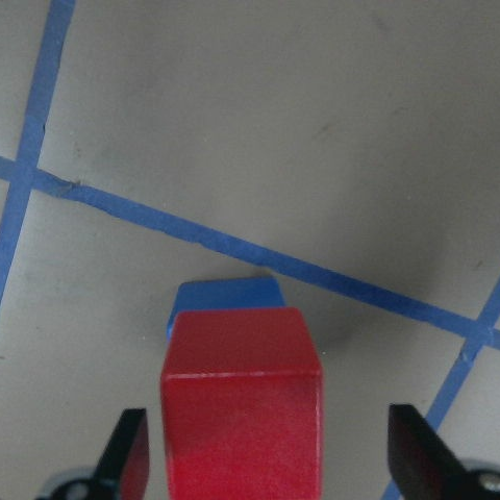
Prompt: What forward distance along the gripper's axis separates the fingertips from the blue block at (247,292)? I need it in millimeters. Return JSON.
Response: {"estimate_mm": 62}

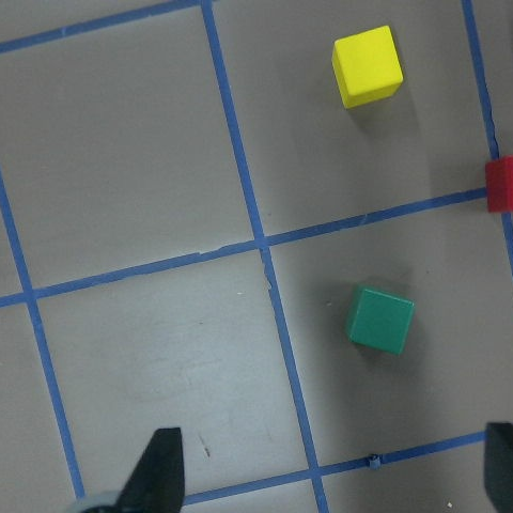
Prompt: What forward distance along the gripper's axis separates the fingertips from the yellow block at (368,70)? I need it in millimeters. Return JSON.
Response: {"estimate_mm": 292}

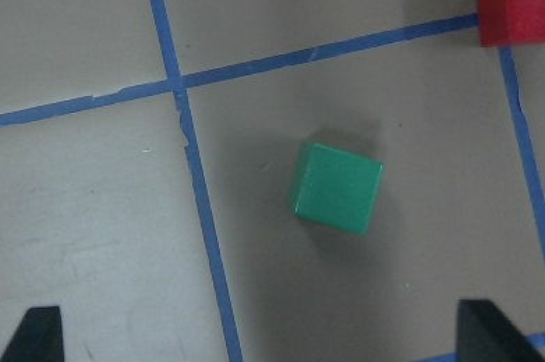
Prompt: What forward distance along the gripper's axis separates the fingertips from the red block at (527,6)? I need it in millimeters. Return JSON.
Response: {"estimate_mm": 274}

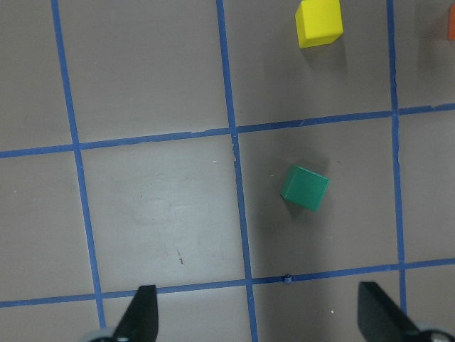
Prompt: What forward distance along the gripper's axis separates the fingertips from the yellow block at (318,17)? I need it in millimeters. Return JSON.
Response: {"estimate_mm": 296}

